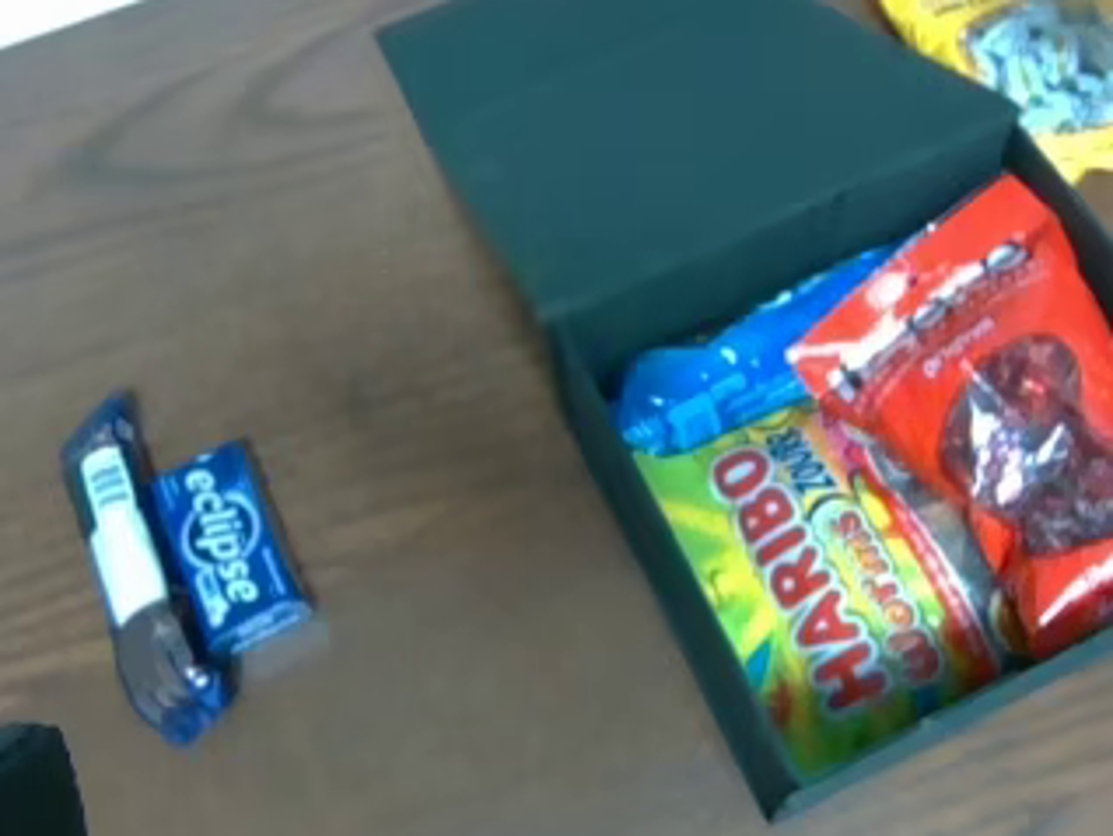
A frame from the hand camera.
closest to lens, the lid at (656,103) or the blue Eclipse gum pack at (218,519) ... The blue Eclipse gum pack.
the blue Eclipse gum pack at (218,519) estimated length ... 3 inches.
